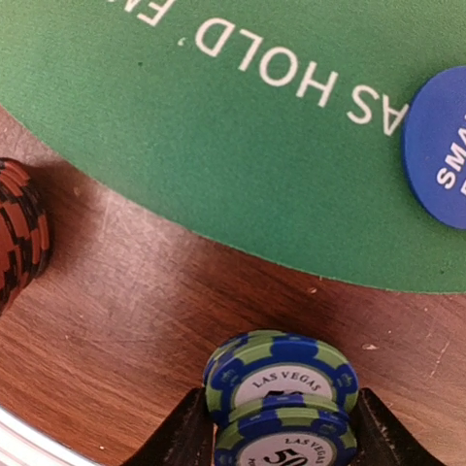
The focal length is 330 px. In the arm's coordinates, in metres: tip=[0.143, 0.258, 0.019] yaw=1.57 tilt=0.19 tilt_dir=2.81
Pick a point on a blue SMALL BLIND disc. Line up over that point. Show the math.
Blue SMALL BLIND disc: pixel (465, 146)
Going straight down, the gripper lands at: (280, 407)
Error right in the picture ≈ 0.055 m
Error up in the picture ≈ 0.077 m
Picture right, in the arm's axes = (cos(yaw), sin(yaw)) = (cos(1.57), sin(1.57)) = (0.001, 1.000)
Picture up, in the arm's axes = (-sin(yaw), cos(yaw)) = (-1.000, 0.001)
Move = error right · picture right + error up · picture up = 0.055 · (0.001, 1.000) + 0.077 · (-1.000, 0.001) = (-0.077, 0.055) m
Target = tip + move = (0.143, 0.258) + (-0.077, 0.055) = (0.066, 0.313) m
Distance to move = √((-0.077)² + 0.055²) = 0.095 m
Lined up before moving (within 0.02 m)? 0.095 ≥ 0.02, so no
